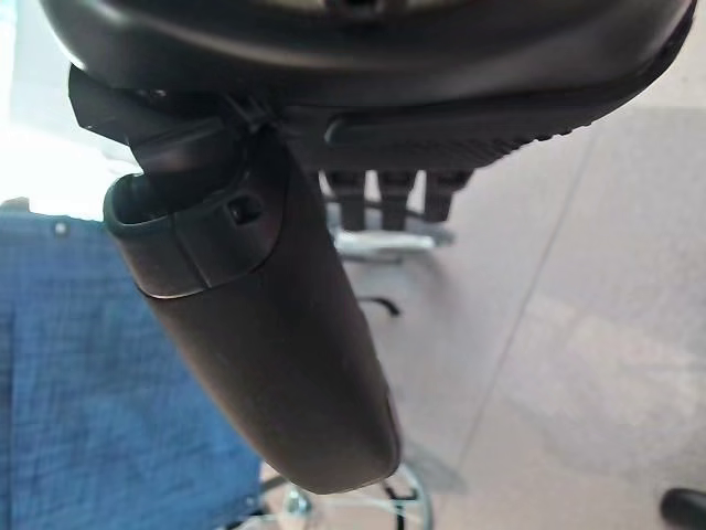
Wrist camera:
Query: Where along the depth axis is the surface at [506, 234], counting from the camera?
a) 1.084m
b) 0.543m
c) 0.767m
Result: b
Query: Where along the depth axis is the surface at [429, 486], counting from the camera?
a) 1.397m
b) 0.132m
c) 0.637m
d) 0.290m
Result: c
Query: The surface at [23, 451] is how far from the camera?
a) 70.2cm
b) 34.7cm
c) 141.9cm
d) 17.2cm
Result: b
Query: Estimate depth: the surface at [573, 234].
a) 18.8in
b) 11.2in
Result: a
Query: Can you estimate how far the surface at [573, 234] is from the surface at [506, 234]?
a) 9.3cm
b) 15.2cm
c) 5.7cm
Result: a
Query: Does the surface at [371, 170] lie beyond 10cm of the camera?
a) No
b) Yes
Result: a
